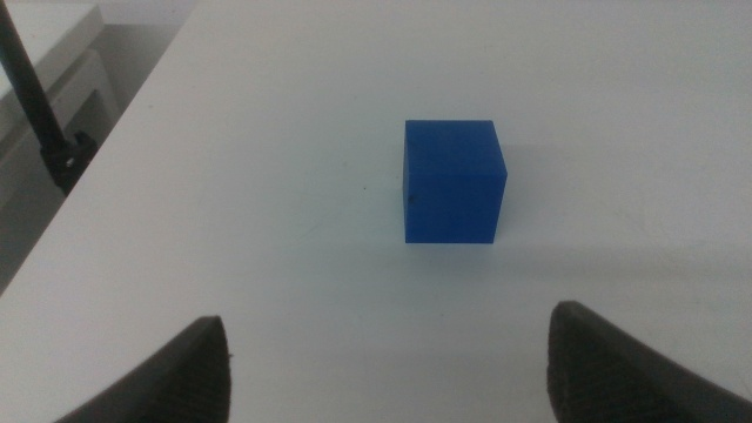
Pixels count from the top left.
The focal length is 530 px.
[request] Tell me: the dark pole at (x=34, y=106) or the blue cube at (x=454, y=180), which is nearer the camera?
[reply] the blue cube
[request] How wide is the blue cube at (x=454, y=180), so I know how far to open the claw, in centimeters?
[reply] My estimate is 4.9 centimeters.
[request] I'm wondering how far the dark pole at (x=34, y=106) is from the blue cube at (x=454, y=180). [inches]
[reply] Approximately 14.2 inches.
